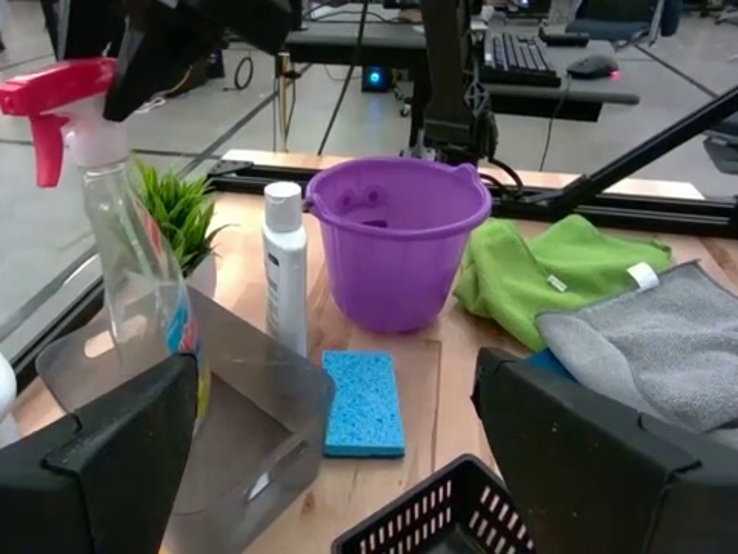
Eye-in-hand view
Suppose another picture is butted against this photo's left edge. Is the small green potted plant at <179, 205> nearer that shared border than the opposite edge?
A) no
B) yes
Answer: B
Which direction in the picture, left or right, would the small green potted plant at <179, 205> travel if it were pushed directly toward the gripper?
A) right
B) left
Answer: A
